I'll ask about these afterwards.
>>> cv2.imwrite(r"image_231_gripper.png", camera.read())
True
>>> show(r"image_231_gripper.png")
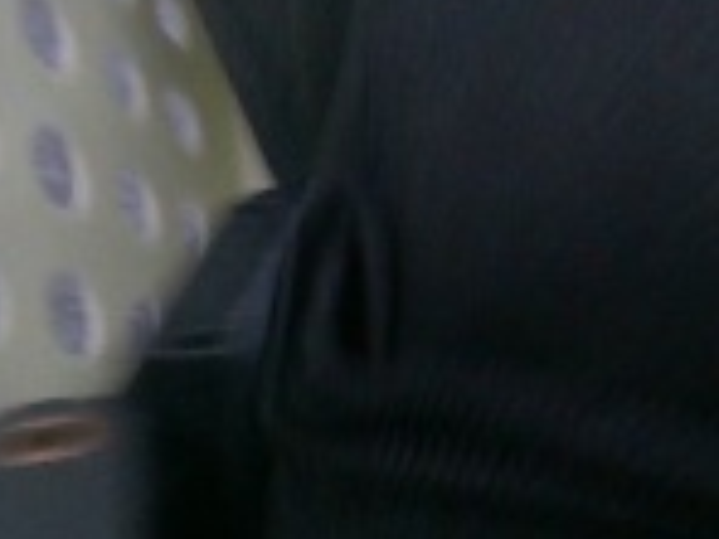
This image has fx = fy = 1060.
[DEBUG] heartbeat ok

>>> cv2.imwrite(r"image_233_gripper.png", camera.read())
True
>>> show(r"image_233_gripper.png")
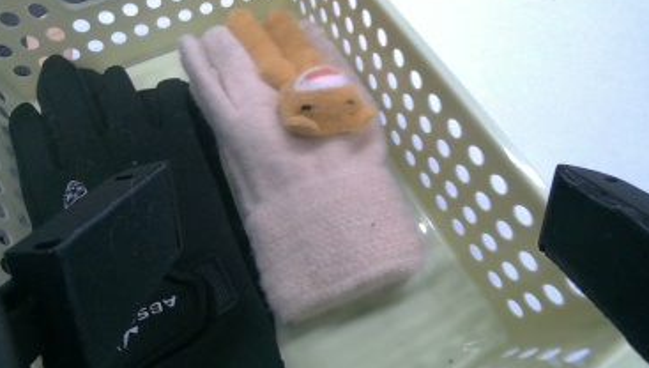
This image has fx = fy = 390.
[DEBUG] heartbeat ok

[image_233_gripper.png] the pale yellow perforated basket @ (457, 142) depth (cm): 16.7
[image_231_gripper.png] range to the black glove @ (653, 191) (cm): 7.7
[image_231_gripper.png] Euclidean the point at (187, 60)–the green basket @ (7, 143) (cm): 3.5
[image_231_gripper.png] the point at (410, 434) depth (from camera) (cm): 7.7
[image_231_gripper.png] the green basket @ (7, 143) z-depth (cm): 10.5
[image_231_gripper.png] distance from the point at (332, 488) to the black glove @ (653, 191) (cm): 3.2
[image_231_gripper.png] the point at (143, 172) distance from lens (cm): 11.9
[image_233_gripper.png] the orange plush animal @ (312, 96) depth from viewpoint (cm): 17.6
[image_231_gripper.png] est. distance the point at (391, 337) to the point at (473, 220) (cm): 1.1
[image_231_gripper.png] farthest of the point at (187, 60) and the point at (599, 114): point at (187, 60)
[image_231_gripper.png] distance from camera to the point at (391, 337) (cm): 8.0
